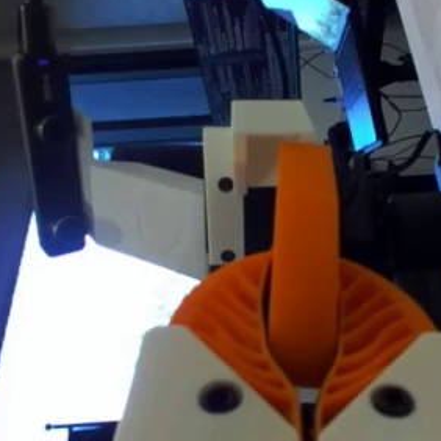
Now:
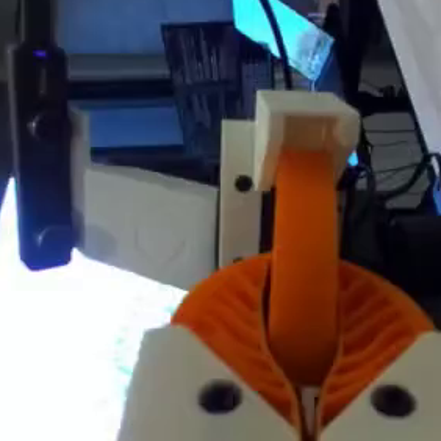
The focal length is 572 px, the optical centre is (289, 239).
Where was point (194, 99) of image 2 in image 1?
[219, 69]
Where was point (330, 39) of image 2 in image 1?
[346, 9]
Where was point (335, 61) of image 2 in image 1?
[351, 31]
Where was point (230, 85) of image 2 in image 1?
[255, 54]
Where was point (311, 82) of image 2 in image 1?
[331, 50]
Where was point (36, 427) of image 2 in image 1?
[81, 392]
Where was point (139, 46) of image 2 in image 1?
[164, 16]
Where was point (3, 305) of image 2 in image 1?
[45, 277]
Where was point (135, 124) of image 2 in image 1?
[164, 95]
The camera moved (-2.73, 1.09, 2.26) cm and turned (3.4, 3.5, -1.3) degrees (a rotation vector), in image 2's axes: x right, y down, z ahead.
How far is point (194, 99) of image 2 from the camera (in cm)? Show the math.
In image 1: (219, 69)
Lens distortion: small
Corrected for the turn = (219, 69) rotated by (-3.4, -3.5, 1.3) degrees = (188, 102)
Parallax in x = 188 - 194 = -6 px, too small to triangulate
Depth ~ 211.5 cm
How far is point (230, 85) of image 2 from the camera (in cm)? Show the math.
In image 1: (255, 54)
Lens distortion: small
Corrected for the turn = (255, 54) rotated by (-3.4, -3.5, 1.3) degrees = (224, 89)
Parallax in x = 224 - 230 = -6 px, too small to triangulate
Depth ~ 208.2 cm
